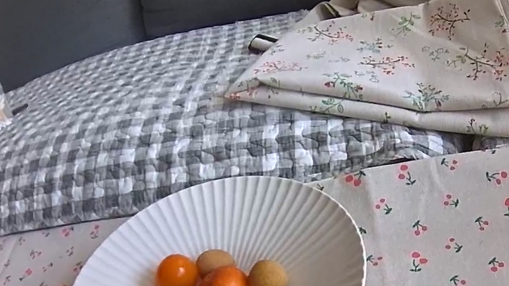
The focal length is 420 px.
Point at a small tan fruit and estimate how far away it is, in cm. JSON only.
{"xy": [268, 280], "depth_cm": 27.8}
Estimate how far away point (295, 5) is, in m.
0.736
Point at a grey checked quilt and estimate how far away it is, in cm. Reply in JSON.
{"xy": [130, 125], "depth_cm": 45.6}
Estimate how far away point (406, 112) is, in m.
0.364
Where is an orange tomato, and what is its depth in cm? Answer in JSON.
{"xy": [177, 272], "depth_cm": 28.7}
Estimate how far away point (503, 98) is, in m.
0.326
